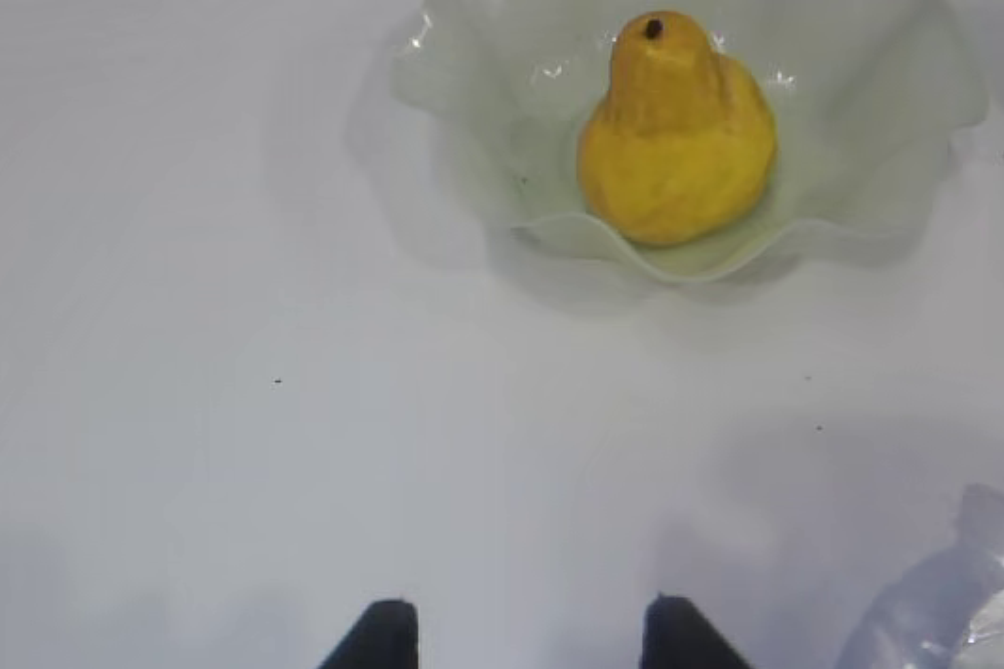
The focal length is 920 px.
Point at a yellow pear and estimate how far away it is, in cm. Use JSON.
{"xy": [675, 149], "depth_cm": 32.8}
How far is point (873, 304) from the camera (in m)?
0.360
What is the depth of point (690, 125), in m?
0.324
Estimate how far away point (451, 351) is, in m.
0.351
